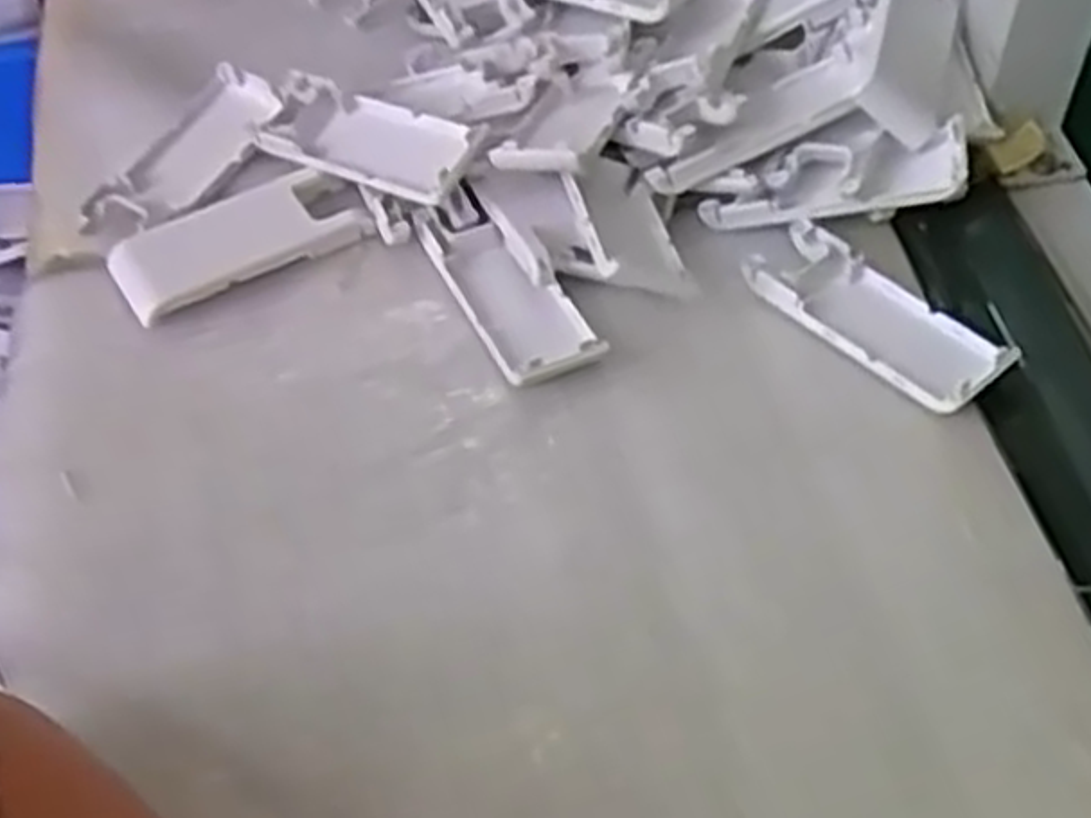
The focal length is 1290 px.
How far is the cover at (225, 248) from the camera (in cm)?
53.2
